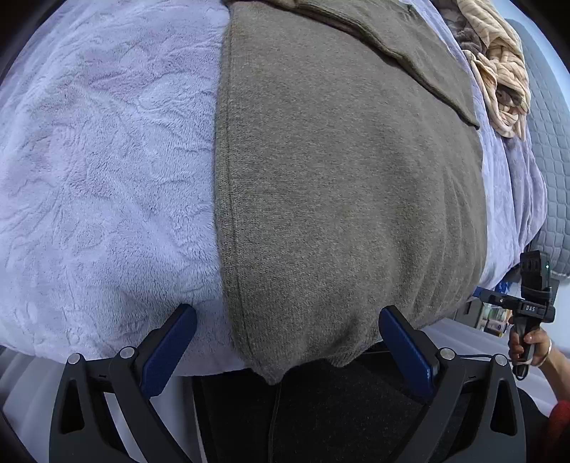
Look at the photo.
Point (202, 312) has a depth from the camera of 4 inches.
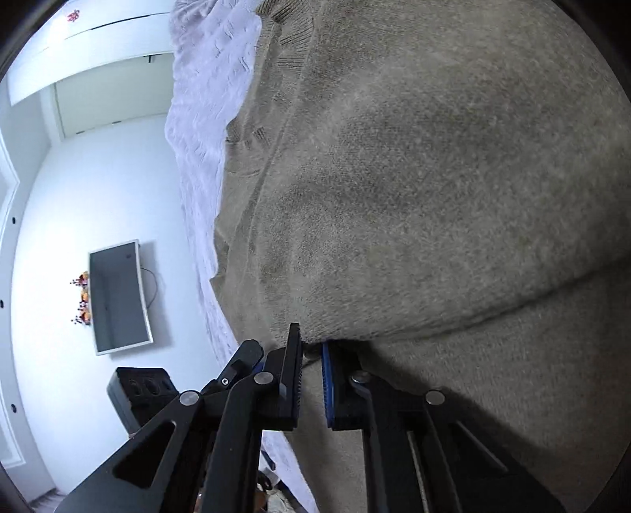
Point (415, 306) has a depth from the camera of 3 inches.
